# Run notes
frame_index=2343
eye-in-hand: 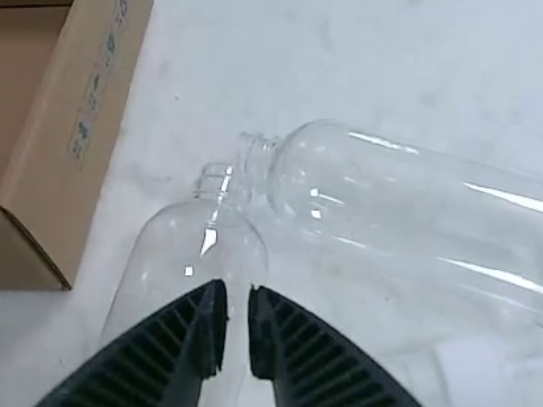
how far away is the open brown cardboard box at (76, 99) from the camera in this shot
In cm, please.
21.1

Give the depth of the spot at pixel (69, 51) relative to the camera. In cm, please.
20.4

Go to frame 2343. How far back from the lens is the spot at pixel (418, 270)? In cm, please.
20.6

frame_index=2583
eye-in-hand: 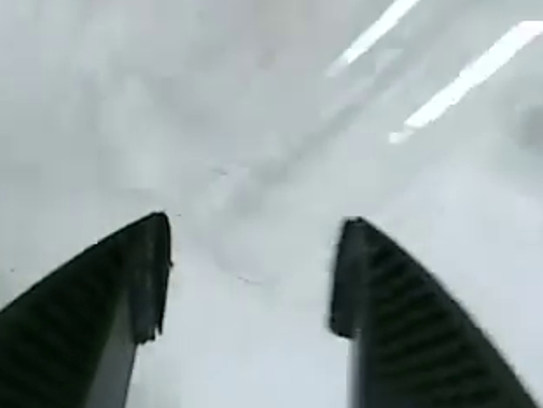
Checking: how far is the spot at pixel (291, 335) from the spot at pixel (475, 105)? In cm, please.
8.8

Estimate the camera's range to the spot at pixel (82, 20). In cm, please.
17.7

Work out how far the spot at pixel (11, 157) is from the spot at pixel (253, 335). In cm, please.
8.9

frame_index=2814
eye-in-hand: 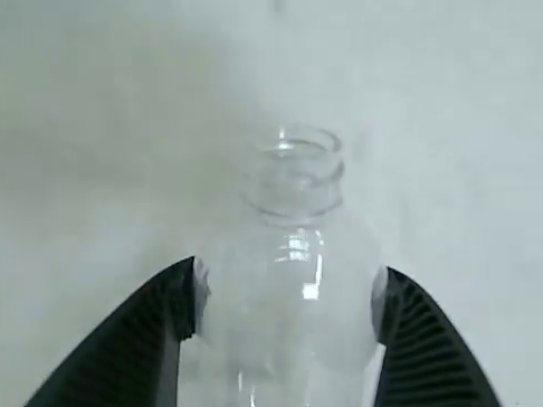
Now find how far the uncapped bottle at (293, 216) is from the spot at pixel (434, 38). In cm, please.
6.1

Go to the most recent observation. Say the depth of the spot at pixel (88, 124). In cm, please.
14.7

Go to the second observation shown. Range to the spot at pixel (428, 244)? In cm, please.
21.8

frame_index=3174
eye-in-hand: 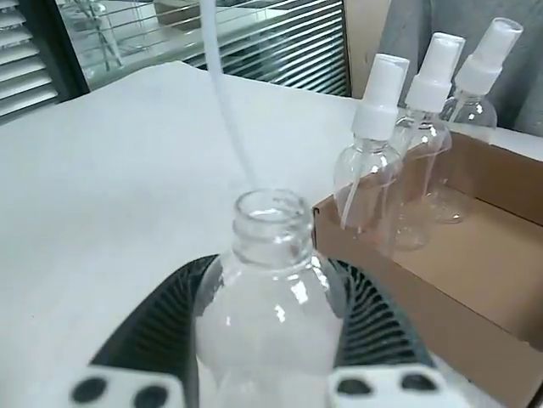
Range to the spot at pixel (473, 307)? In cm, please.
26.8

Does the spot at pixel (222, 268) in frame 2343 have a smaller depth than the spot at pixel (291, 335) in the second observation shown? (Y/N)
Y.

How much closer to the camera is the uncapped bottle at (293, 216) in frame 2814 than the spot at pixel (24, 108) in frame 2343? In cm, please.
11.7

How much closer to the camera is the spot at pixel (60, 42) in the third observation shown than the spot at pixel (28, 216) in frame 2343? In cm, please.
3.7

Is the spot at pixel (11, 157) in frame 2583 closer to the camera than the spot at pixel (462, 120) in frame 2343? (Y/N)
Y.

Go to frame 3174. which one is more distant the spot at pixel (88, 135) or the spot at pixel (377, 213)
spot at pixel (88, 135)

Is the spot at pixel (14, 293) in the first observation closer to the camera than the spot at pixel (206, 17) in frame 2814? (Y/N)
N.

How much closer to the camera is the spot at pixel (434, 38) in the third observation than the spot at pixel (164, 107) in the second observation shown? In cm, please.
6.0

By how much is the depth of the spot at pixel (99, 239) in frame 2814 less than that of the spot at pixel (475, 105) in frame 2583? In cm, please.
3.4

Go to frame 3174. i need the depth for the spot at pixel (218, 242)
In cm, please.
33.5

